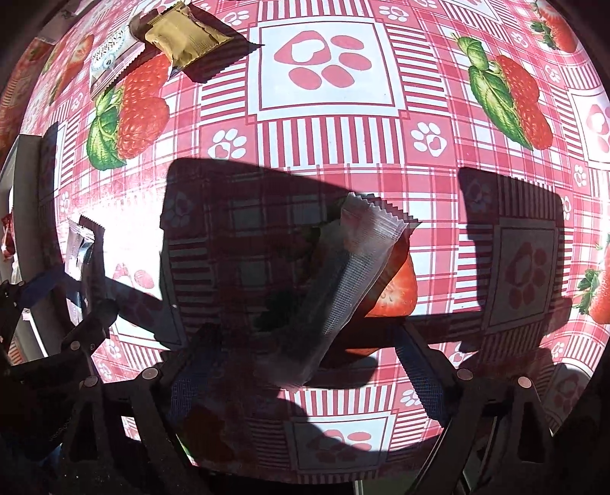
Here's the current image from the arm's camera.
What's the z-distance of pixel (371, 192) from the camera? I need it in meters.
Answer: Pixel (371, 192) sits about 0.119 meters away.
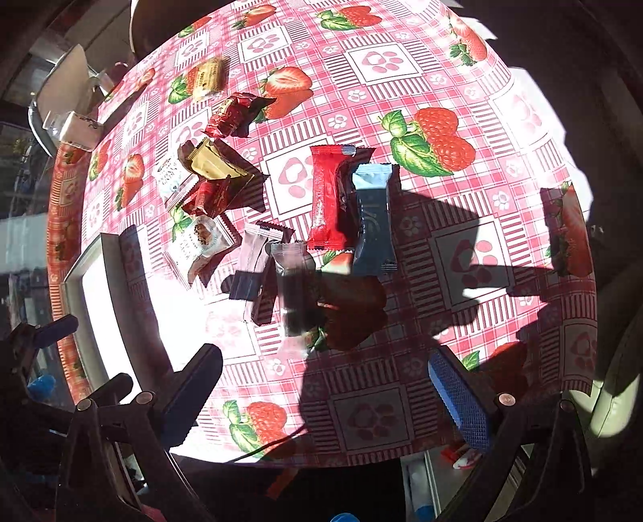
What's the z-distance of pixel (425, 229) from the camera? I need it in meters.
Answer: Pixel (425, 229) sits about 0.231 meters away.
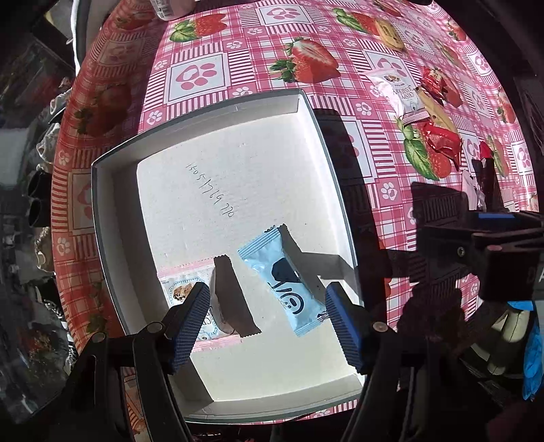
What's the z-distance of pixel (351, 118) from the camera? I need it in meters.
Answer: Pixel (351, 118) sits about 0.179 meters away.
